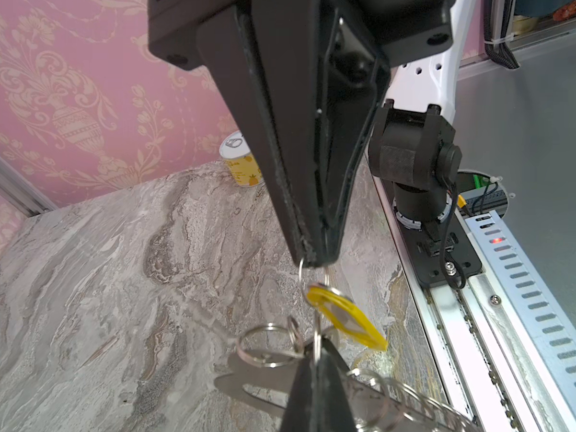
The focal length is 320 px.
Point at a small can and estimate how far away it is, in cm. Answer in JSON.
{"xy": [237, 158], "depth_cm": 52.4}
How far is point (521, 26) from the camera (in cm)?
62.9
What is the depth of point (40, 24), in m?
0.521
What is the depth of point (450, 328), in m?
0.329
